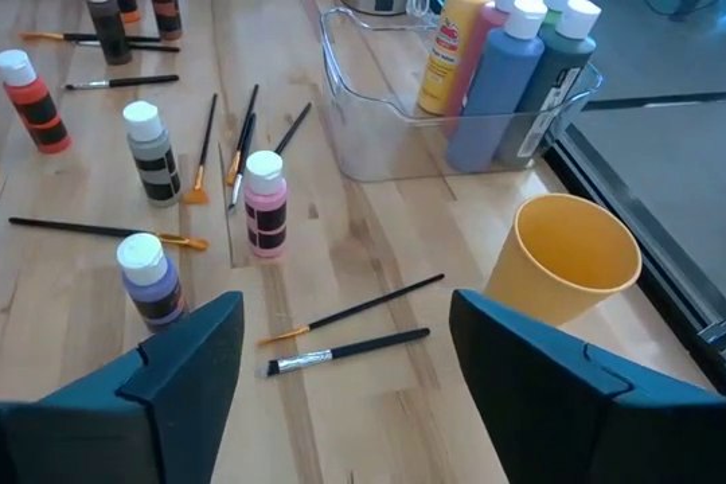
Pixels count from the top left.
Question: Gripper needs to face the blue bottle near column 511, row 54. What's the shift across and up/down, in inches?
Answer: 6.1 to the right / 2.9 up

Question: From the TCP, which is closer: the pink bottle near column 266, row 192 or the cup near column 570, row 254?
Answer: pink bottle

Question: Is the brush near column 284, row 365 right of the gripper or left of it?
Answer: left

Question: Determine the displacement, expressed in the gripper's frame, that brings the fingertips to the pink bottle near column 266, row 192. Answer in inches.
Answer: 1.9 to the left / 1.1 down / 8.7 forward

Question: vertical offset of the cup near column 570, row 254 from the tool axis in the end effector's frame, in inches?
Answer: 2.8 down

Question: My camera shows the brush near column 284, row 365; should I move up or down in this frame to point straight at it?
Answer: down

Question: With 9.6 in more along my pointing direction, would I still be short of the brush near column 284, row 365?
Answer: no

